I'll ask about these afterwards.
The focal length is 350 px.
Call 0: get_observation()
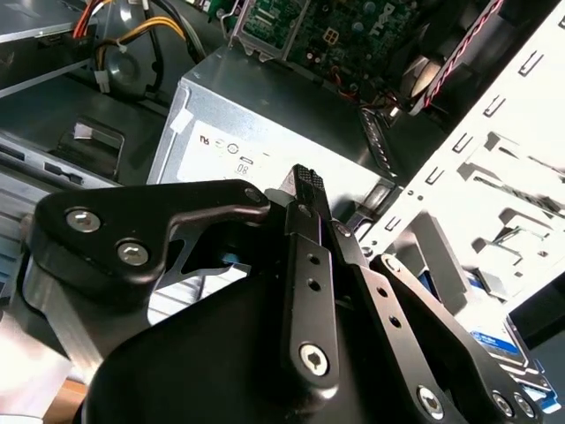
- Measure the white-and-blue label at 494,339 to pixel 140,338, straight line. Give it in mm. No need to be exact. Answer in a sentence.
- A straight line from the white-and-blue label at 494,339 to pixel 140,338 would be 390 millimeters long.
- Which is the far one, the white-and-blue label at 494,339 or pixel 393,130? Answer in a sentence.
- Comparing how far the white-and-blue label at 494,339 and pixel 393,130 are from the camera, the farther is the white-and-blue label at 494,339.
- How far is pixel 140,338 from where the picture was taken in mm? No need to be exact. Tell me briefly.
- Pixel 140,338 appears at a camera distance of 62 millimeters.
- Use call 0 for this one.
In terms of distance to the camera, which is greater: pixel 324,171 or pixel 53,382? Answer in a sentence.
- Between pixel 53,382 and pixel 324,171, the one that lies farther from the camera is pixel 53,382.
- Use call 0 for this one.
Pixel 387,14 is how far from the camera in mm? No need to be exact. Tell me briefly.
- From the lens, pixel 387,14 is about 280 millimeters away.
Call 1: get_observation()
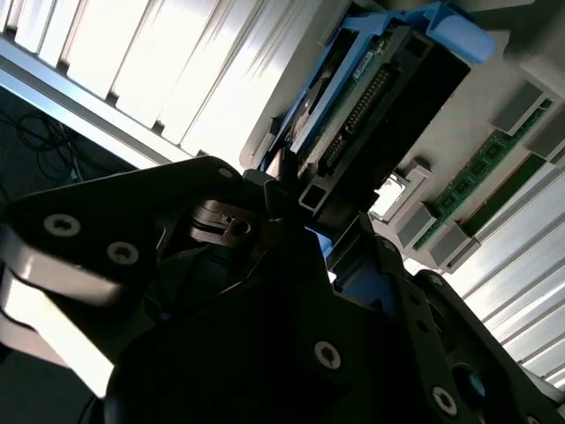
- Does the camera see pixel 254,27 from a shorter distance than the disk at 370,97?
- no
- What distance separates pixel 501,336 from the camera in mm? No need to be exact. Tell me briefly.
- The depth at pixel 501,336 is 358 millimeters.
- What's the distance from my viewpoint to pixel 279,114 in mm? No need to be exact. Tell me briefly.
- Measured from the camera, pixel 279,114 is 252 millimeters away.
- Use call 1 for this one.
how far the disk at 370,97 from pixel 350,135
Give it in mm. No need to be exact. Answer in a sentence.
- The Euclidean distance from the disk at 370,97 to pixel 350,135 measures 14 millimeters.
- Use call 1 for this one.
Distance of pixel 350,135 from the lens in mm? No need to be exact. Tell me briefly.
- Pixel 350,135 appears at a camera distance of 121 millimeters.
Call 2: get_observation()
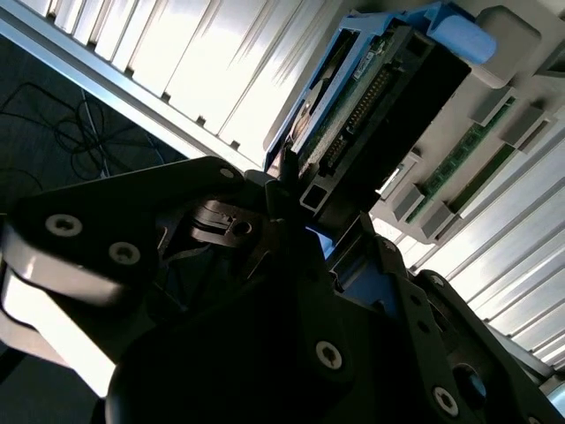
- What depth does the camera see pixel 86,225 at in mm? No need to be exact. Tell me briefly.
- The camera is separated from pixel 86,225 by 72 millimeters.
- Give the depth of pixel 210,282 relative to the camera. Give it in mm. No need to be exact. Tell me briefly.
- The image puts pixel 210,282 at a depth of 1373 millimeters.
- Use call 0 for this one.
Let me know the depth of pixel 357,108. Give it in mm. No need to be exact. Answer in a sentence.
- The estimated depth of pixel 357,108 from the camera is 319 millimeters.
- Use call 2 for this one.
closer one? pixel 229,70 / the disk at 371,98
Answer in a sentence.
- When pixel 229,70 and the disk at 371,98 are compared by distance to the camera, the closer is the disk at 371,98.
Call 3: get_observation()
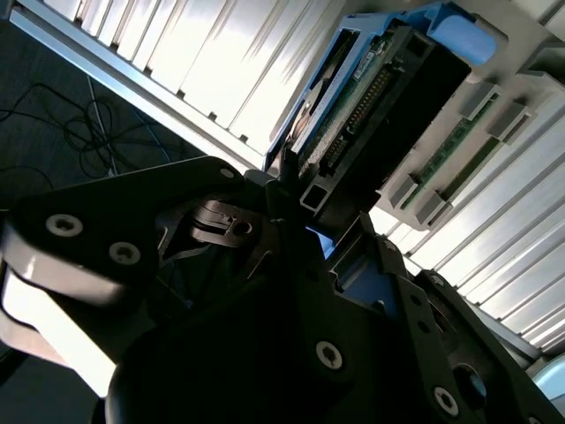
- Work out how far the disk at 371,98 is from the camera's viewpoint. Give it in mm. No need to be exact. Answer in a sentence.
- From the lens, the disk at 371,98 is about 125 millimeters away.
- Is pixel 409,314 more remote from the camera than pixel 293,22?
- no
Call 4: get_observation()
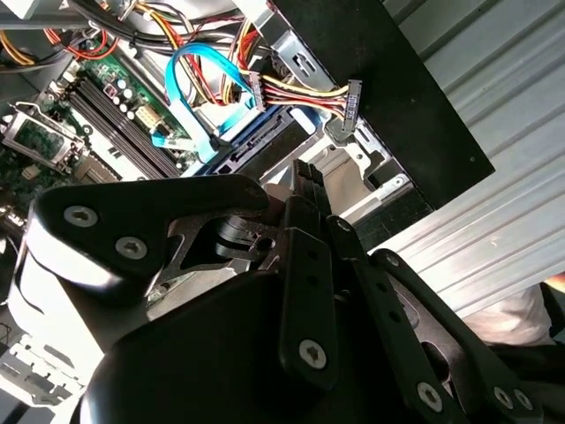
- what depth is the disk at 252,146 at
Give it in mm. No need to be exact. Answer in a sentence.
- The distance between the lens and the disk at 252,146 is 210 millimeters.
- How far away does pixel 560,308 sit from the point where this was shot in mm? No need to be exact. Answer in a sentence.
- In this image, the depth of pixel 560,308 is roughly 757 millimeters.
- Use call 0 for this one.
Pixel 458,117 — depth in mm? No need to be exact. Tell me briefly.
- In camera coordinates, pixel 458,117 has a depth of 177 millimeters.
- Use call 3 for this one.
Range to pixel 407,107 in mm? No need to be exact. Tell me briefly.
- Pixel 407,107 sits 122 millimeters from the camera.
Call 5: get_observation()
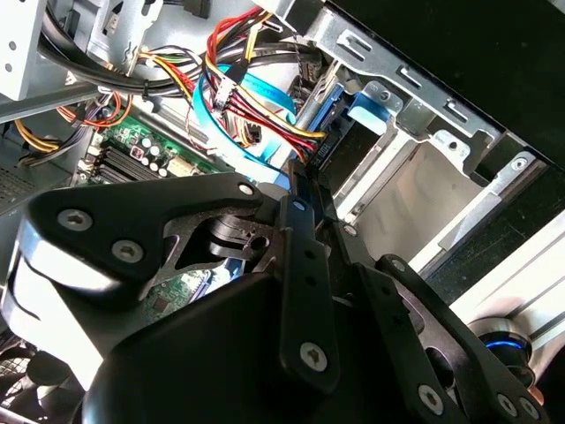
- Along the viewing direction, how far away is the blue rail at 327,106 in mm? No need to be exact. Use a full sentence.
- The camera's distance to the blue rail at 327,106 comes out to 155 millimeters.
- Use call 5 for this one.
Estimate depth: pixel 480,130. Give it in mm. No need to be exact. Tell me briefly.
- Pixel 480,130 lies at roughly 136 millimeters from the camera.
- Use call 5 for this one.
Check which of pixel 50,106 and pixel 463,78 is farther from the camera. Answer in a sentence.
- Between pixel 50,106 and pixel 463,78, the more distant from the lens is pixel 50,106.
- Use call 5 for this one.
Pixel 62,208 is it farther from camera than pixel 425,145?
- no
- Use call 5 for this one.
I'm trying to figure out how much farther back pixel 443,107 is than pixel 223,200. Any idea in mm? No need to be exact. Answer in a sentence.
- The difference in camera distance, pixel 443,107 minus pixel 223,200, is 30 millimeters.
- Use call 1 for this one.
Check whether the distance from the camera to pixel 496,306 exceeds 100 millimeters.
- yes
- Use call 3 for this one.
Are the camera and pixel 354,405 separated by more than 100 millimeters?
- no
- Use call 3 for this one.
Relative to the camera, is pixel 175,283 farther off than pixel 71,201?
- yes
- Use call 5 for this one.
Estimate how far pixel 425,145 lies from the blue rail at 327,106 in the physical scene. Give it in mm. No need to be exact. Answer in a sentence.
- Pixel 425,145 lies at a distance from the blue rail at 327,106 of about 153 millimeters.
